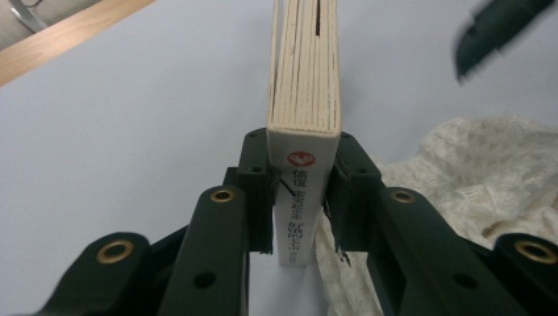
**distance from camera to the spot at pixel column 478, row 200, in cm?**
16.5

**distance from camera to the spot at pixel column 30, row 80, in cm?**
26.1

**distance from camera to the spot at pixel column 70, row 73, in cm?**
26.6

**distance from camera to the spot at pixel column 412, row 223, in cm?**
6.7

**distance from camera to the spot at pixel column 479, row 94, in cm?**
23.9

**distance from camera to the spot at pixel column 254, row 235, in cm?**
8.6

